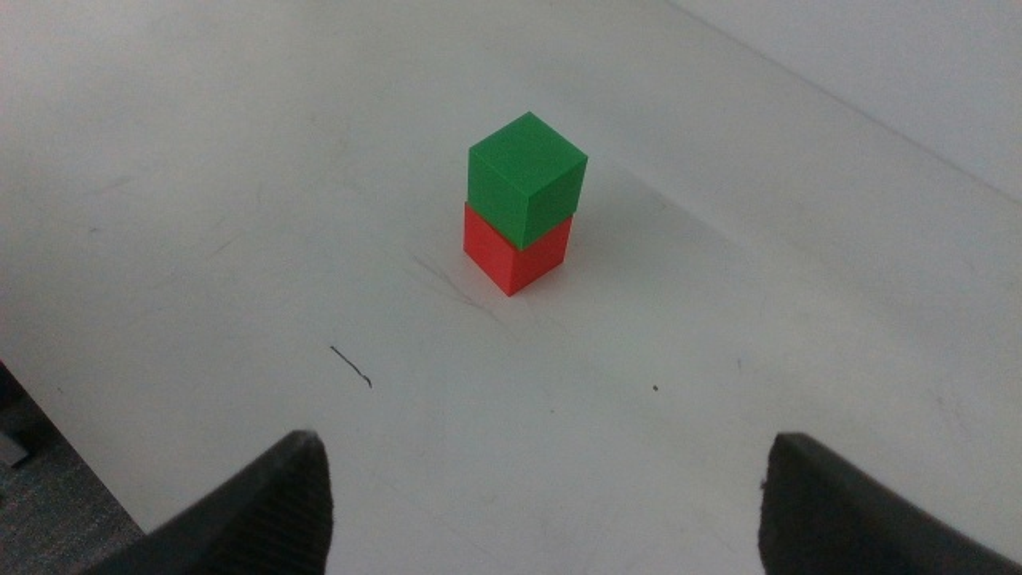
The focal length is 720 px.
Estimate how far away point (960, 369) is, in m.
0.48
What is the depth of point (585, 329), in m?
0.47
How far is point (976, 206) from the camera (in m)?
0.57
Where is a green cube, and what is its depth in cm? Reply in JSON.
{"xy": [527, 165], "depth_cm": 40.9}
